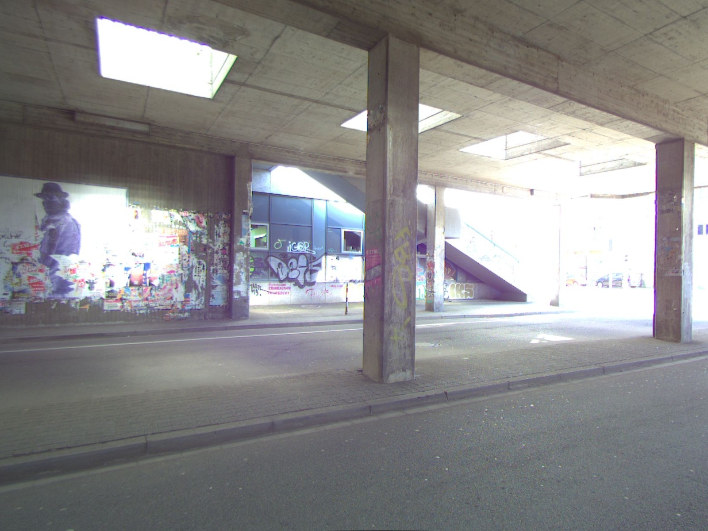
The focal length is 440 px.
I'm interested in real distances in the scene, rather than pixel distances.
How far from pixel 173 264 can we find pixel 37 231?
9.71 feet

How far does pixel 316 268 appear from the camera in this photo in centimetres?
1763

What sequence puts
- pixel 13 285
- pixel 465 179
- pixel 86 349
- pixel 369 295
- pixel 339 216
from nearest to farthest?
pixel 369 295 < pixel 86 349 < pixel 13 285 < pixel 465 179 < pixel 339 216

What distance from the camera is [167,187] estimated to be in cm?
1188

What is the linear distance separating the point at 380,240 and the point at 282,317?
7808mm

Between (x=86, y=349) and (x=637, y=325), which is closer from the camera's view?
(x=86, y=349)

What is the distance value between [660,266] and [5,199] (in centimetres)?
1444

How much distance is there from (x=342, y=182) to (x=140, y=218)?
6.45 meters

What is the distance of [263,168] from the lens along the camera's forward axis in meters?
16.6

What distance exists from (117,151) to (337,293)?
9.32 meters

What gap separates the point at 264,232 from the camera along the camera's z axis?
54.5 ft

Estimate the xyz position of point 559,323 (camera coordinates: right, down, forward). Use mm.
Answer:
(5733, 1553, 11770)

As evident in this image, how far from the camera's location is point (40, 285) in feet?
35.0

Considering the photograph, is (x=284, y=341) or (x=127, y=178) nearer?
(x=284, y=341)

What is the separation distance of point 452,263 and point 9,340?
54.4ft

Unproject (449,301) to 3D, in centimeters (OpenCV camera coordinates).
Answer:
(408, 146, 1820)

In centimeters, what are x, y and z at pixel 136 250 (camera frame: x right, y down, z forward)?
(-554, -38, 1156)

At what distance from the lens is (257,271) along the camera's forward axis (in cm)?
1651

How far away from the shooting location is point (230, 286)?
491 inches

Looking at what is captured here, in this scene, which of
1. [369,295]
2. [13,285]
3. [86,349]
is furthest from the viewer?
[13,285]

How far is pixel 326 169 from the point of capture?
14258 millimetres

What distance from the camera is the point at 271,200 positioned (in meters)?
16.8

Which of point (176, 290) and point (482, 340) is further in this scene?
point (176, 290)
